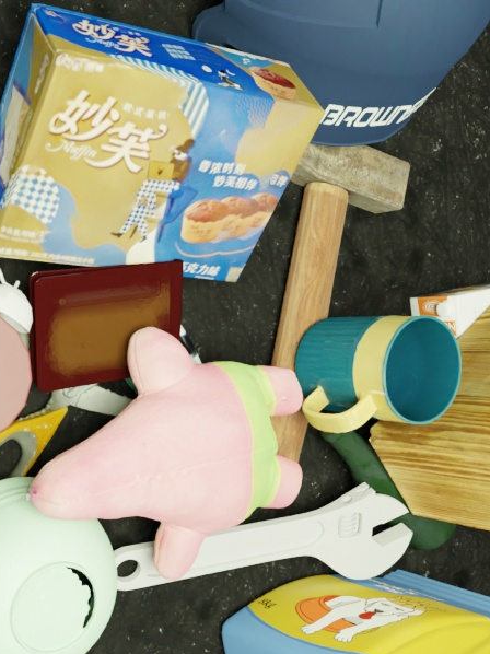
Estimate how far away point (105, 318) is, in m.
0.722
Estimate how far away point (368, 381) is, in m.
0.750
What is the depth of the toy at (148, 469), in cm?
72.5
